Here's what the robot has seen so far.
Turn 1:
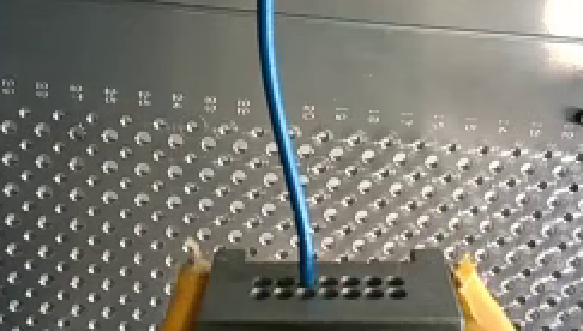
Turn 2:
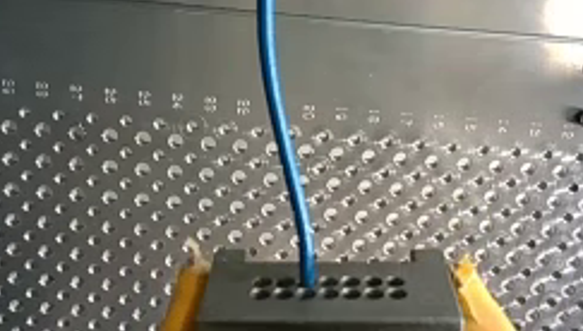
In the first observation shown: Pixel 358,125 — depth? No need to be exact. About 44 centimetres from the camera.
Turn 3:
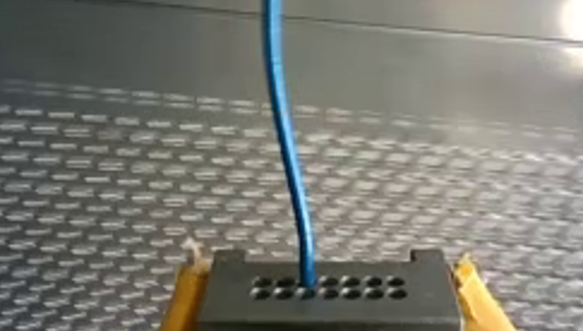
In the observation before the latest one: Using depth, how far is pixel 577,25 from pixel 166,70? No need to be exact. Around 24 centimetres, point to point.
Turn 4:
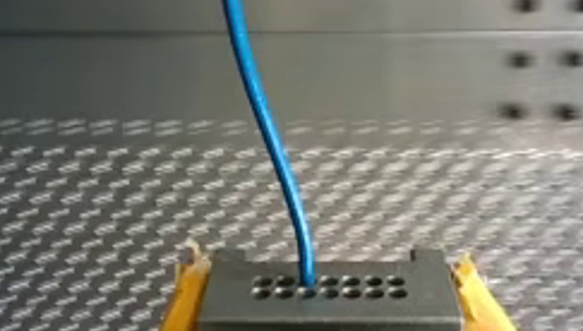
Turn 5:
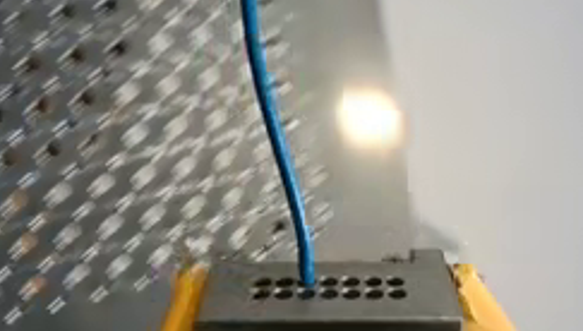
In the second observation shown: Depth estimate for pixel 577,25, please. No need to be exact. About 42 centimetres.
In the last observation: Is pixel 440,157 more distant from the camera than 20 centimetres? Yes
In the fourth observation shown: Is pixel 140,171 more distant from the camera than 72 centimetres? No
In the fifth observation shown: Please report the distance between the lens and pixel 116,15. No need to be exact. Roughly 34 centimetres.
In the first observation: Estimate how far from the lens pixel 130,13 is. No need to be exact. Around 43 centimetres.
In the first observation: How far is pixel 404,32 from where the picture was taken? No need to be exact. Pixel 404,32 sits about 43 centimetres away.
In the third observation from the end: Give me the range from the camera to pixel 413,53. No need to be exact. Close to 43 centimetres.
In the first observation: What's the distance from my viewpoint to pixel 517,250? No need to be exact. Looks like 46 centimetres.
